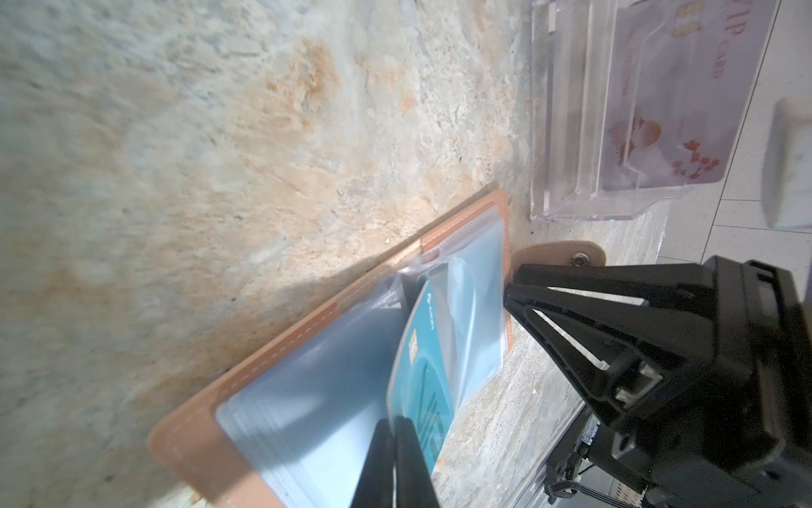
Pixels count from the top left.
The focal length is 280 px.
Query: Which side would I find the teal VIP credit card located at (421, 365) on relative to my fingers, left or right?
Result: right
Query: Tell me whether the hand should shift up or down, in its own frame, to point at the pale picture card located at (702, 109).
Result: up
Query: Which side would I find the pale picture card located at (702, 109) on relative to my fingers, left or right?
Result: right
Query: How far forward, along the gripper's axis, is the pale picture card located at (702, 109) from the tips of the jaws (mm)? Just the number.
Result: 99
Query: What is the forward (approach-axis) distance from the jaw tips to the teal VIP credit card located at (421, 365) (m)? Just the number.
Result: 0.021
